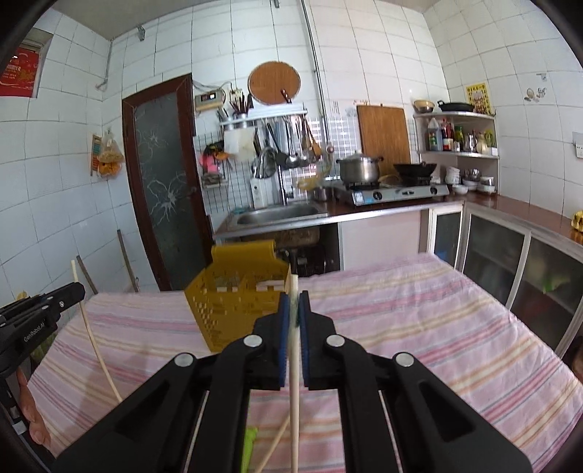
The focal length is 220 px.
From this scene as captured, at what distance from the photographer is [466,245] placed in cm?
117.2

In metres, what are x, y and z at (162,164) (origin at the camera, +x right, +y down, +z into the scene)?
(-0.985, -0.564, 1.433)

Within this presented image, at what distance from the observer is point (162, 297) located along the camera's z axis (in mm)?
508

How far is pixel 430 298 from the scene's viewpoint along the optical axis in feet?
1.213

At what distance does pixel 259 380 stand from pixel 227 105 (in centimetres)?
164.9

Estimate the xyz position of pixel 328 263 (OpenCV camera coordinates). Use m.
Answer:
(0.223, 0.152, 1.359)

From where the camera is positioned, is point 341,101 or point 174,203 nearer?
point 341,101

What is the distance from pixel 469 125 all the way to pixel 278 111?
1.582 metres

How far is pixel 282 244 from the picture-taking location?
1173mm

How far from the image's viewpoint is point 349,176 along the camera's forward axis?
4.042 ft

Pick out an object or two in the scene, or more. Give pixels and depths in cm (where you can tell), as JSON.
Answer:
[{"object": "striped cloth", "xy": [419, 328], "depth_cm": 31.1}, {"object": "paler chopstick", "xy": [294, 400]}]

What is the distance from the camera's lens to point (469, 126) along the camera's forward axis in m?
1.255

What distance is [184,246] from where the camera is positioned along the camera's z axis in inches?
65.22

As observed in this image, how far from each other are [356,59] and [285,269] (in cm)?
184.1

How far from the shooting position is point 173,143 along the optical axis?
54.85 inches

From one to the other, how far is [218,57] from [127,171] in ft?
3.753

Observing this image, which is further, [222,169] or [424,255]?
[222,169]

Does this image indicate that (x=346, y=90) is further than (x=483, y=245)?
Yes
